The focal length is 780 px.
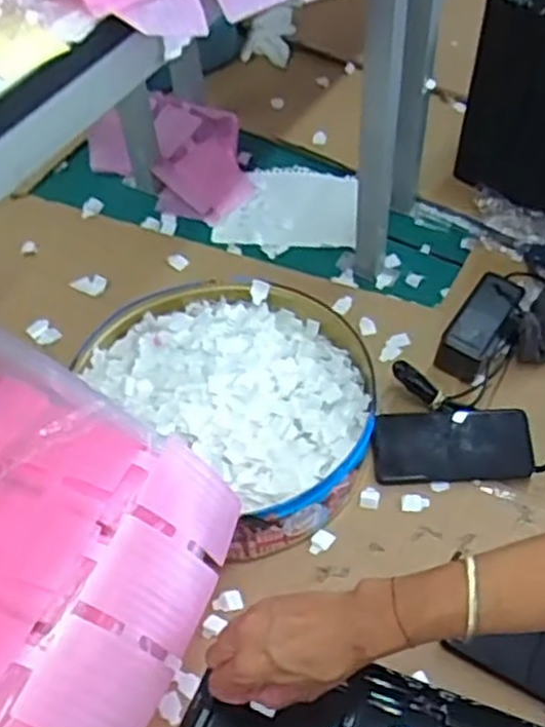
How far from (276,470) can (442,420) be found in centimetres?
18.4

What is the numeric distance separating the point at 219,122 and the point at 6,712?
2.702ft

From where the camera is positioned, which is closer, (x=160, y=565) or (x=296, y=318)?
(x=160, y=565)

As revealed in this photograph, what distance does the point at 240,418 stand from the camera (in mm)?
783

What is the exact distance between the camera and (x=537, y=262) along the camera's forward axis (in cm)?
97.3

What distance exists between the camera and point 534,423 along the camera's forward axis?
845 millimetres

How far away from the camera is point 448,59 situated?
1.329 metres

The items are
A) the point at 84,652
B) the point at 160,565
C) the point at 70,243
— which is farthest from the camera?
the point at 70,243

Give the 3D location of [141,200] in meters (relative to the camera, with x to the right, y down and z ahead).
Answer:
(-0.166, -0.207, 1.083)

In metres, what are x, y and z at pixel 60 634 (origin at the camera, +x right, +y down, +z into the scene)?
(-0.139, 0.180, 0.524)

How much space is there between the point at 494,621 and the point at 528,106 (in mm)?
673

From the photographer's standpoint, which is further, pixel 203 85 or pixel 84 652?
pixel 203 85

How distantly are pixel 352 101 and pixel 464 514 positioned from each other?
72.1 centimetres

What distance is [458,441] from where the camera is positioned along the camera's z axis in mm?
790

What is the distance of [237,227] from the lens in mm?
1056

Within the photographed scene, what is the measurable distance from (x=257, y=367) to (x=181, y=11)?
392 mm

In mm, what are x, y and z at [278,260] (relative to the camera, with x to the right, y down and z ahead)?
(11, -127, 1018)

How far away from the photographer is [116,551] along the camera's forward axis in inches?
22.20

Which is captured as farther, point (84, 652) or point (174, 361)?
point (174, 361)

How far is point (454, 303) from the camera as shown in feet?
3.095

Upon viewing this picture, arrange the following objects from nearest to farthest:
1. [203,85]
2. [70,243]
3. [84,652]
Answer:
[84,652] → [70,243] → [203,85]

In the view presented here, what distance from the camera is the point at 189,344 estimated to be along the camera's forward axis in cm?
84.0

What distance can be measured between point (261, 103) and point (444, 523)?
721 mm
